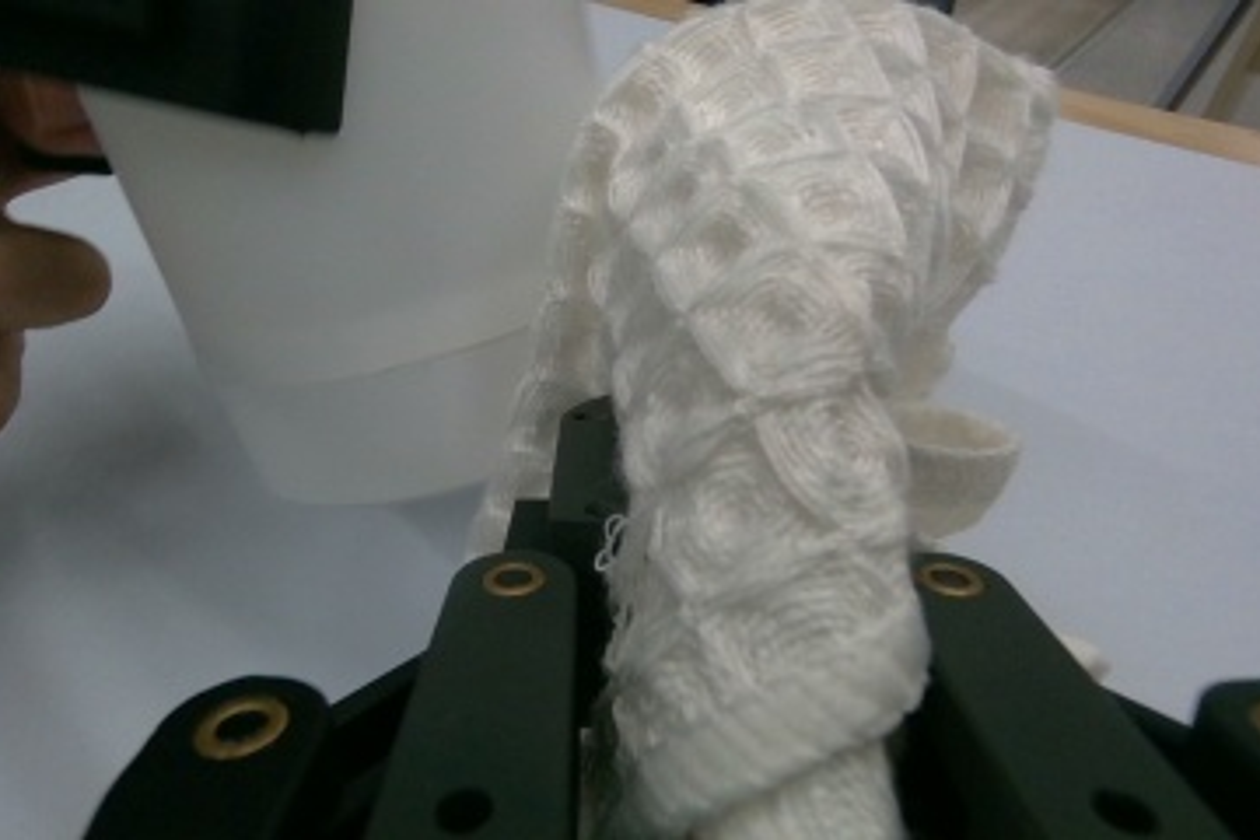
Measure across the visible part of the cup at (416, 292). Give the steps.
Actual span ≈ 6.2 cm
Endpoints: (347, 89), (481, 480)
Span in pixels = sqrt((481 - 347)^2 + (480 - 89)^2) = 413 px
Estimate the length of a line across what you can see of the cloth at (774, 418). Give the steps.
Actual span ≈ 7.0 cm
Endpoints: (537, 357), (1004, 479)
Span in pixels = sqrt((1004 - 537)^2 + (479 - 357)^2) = 483 px
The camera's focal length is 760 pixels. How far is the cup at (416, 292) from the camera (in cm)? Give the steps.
Distance from the camera = focal length * actual span / span in pixels = 760 * 6.2 / 413 = 11.4 cm
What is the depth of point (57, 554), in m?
0.194
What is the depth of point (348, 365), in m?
0.123
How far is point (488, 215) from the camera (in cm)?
11.1
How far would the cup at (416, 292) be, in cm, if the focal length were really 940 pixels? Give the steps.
Distance from the camera = focal length * actual span / span in pixels = 940 * 6.2 / 413 = 14.1 cm
